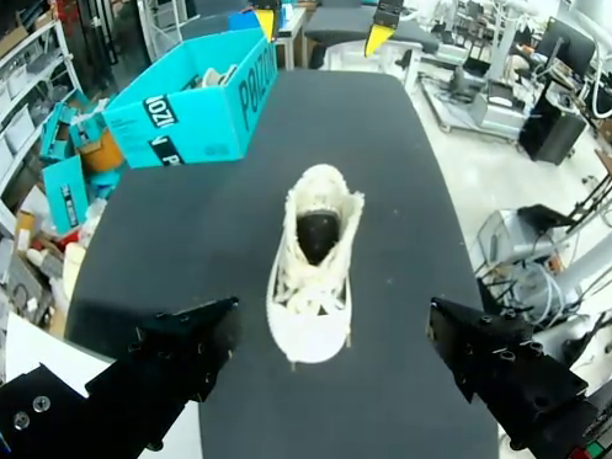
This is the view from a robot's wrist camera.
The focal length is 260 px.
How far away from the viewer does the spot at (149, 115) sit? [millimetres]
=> 360 mm.
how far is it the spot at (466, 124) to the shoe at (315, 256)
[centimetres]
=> 199.4 cm.
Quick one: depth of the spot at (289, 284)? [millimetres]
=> 263 mm.
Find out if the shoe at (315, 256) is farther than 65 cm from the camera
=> No.
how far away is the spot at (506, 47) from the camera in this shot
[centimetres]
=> 129.0 cm.
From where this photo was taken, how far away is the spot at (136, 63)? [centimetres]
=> 204.5 cm.
